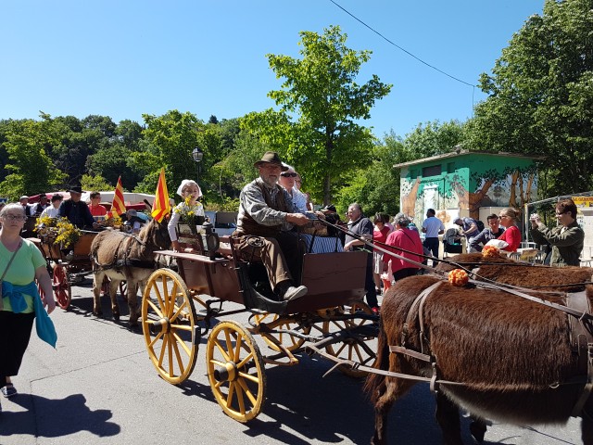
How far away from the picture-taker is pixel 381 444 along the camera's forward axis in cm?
345

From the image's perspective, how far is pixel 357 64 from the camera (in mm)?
19906

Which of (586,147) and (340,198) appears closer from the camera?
(586,147)

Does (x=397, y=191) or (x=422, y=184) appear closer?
(x=422, y=184)

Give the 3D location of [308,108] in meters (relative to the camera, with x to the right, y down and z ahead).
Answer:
(0.50, -4.93, 19.70)

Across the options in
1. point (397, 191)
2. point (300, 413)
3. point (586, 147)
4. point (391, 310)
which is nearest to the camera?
point (391, 310)

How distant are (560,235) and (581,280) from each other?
2382mm

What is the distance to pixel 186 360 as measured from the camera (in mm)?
5852

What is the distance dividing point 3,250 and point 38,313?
0.70 metres

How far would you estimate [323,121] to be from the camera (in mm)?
19828

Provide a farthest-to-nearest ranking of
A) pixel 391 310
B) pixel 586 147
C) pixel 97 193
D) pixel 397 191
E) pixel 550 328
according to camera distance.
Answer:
pixel 397 191
pixel 586 147
pixel 97 193
pixel 391 310
pixel 550 328

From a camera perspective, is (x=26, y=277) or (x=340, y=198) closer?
(x=26, y=277)

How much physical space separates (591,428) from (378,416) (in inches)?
55.5

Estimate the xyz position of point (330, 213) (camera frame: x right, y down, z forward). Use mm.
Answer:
(400, -104, 5363)

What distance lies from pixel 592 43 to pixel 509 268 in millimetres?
21987

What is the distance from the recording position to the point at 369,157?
70.3 feet

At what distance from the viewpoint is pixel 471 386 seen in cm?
289

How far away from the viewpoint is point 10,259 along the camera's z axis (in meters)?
4.39

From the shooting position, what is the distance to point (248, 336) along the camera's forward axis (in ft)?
13.0

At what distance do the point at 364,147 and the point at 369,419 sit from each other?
17.4 metres

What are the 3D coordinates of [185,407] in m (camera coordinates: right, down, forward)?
(-1.07, 1.79, 4.39)

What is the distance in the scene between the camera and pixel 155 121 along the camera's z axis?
30.7 metres

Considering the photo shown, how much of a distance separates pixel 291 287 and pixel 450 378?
153 centimetres
